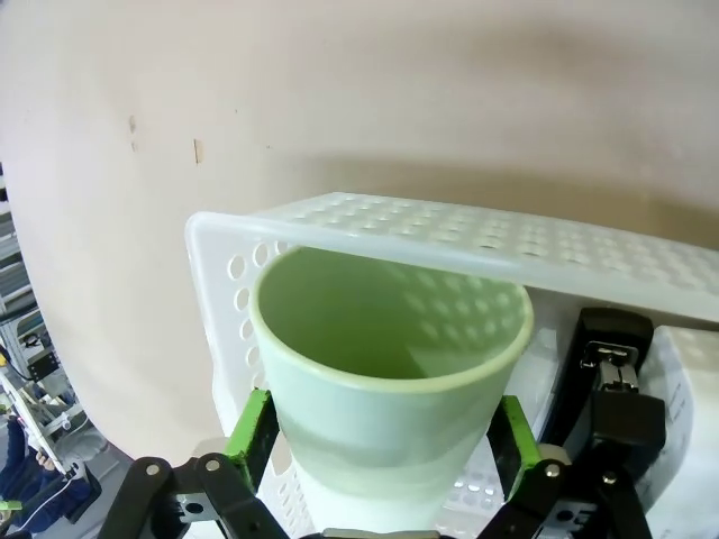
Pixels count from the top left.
(1) Give the depth of the surface at <176, 335> relative to the camera. Measure in centimeters.
Solution: 27.8
(2) ok so the surface at <428, 289> and the surface at <182, 513>, which one is further away from the camera in this shot
Solution: surface at <428, 289>
(3) Determine whether the surface at <344, 15> or the surface at <173, 19> is closer to the camera.
Solution: surface at <344, 15>
(4) Less than 30 centimeters from the camera: is that where the surface at <446, 368> is? Answer yes or no.
Solution: Yes.
(5) Estimate depth: the surface at <562, 402>. Measure in centimeters.
Solution: 15.5
(6) how far apart the surface at <428, 289> and the surface at <173, 19>
Measure in centimeters.
Solution: 19.4
